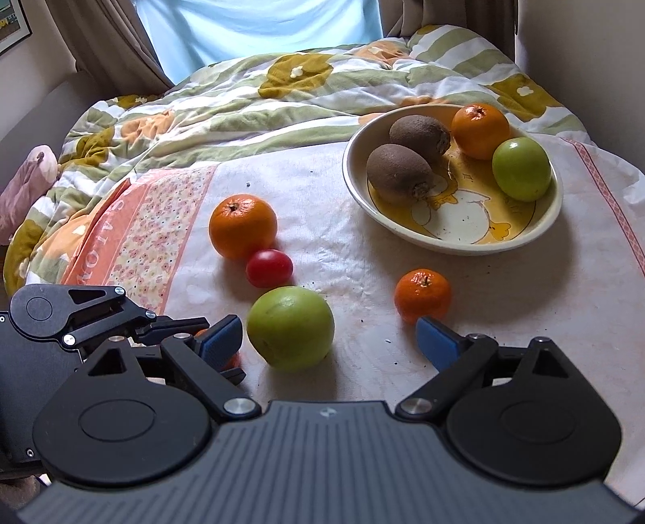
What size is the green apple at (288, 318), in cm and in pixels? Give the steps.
Actual span ≈ 5.0 cm
Endpoints: (278, 288), (304, 368)
Span in pixels = √((304 - 278)² + (368 - 288)²) = 84 px
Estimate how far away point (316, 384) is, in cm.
17.7
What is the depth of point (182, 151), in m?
0.756
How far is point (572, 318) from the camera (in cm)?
15.9
